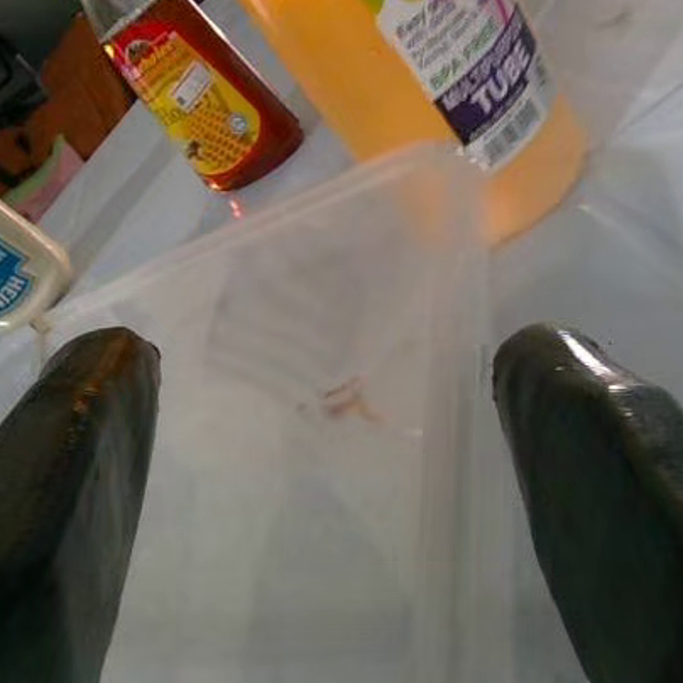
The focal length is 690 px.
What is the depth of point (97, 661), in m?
0.072
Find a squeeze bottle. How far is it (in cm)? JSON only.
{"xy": [234, 131], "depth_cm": 30.2}
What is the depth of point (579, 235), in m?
0.158
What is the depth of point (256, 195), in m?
0.303
